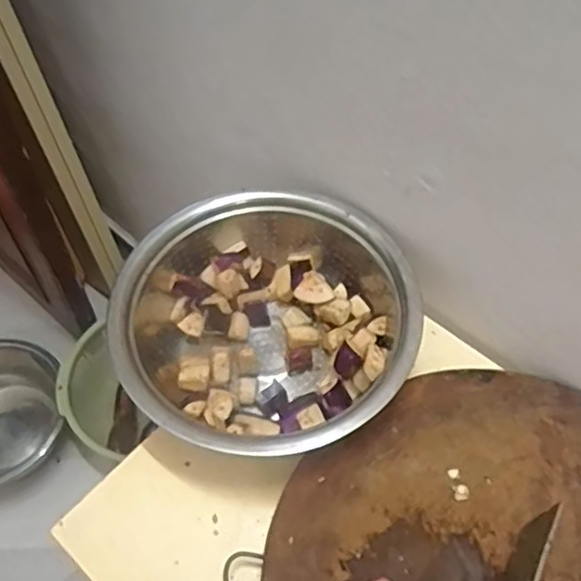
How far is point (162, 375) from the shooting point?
638mm

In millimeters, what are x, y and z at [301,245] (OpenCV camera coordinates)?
(12, -50, 688)

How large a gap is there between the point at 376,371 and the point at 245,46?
2.924 feet

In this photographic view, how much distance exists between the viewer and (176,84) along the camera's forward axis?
130.7cm

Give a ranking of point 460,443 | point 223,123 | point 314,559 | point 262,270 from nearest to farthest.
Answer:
1. point 314,559
2. point 460,443
3. point 262,270
4. point 223,123

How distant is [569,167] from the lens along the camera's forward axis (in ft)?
1.522

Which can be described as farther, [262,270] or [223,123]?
[223,123]

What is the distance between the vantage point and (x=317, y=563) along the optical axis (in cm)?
50.0

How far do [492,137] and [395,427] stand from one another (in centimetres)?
26.4

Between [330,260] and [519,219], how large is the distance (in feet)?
0.691

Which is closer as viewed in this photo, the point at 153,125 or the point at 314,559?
the point at 314,559

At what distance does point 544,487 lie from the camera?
20.92 inches

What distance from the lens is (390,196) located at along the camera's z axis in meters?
0.608

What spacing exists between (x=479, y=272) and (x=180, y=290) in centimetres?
30.3

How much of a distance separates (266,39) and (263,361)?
0.817 meters

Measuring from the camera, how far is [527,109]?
0.458m

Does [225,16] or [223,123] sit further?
[223,123]

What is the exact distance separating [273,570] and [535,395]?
0.284 metres

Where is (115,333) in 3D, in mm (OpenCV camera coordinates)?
(-158, 39, 562)

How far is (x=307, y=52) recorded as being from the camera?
4.092 feet

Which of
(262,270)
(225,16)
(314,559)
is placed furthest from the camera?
(225,16)

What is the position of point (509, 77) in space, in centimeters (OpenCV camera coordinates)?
(15.8, -15.4, 44.9)

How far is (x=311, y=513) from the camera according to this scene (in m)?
0.521
